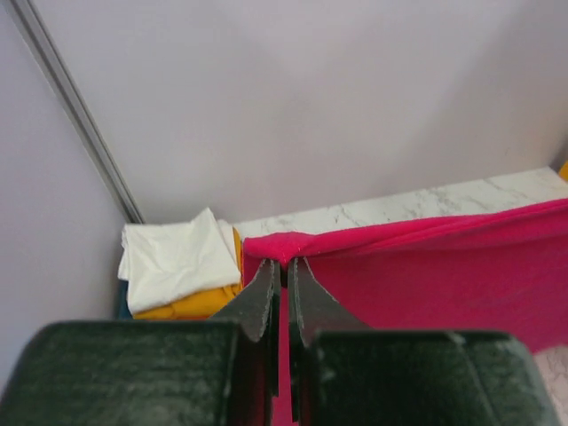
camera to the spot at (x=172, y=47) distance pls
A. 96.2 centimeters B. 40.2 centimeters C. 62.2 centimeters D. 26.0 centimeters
C.

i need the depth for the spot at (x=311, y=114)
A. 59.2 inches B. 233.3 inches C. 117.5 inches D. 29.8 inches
D.

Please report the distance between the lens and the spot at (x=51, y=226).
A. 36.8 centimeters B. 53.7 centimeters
B.

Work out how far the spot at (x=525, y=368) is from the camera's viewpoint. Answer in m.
0.031 meters

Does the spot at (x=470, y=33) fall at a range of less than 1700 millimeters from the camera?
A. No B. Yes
B.

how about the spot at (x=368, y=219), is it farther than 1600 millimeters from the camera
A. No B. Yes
A.

